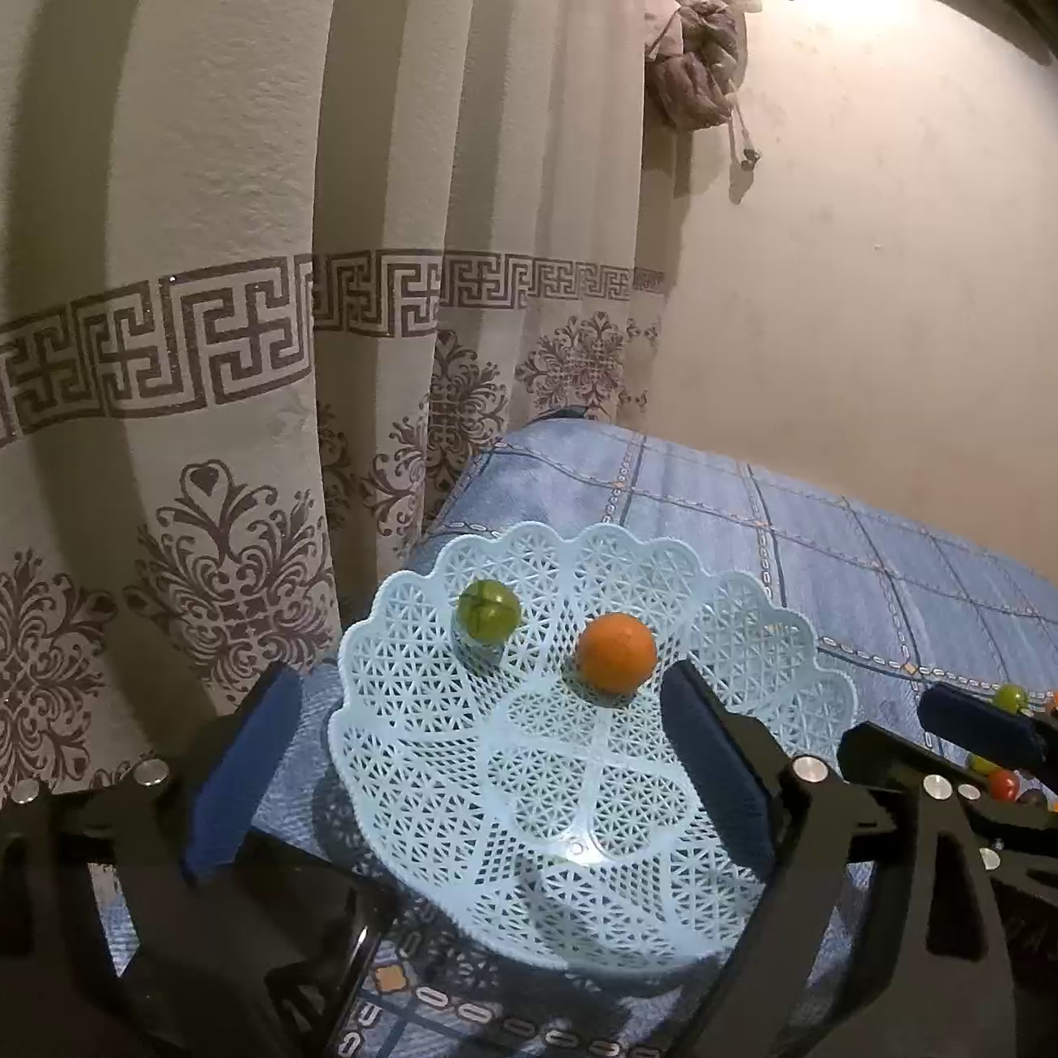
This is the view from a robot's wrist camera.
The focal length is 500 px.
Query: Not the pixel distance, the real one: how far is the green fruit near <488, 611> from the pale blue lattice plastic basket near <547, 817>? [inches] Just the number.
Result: 4
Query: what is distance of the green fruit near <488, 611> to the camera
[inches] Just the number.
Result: 9
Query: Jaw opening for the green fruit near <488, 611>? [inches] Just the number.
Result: 1
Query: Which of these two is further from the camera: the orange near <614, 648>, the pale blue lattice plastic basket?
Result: orange
